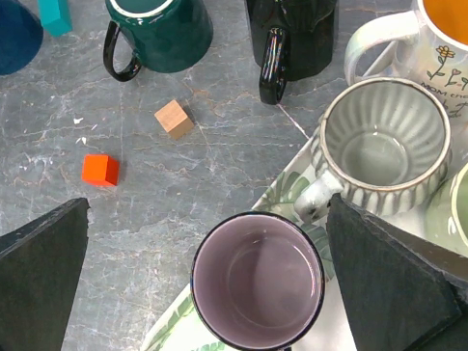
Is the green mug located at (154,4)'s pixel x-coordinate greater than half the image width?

no

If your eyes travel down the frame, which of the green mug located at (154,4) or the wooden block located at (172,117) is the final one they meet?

the wooden block

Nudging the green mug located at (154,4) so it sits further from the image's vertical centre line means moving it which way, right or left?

left

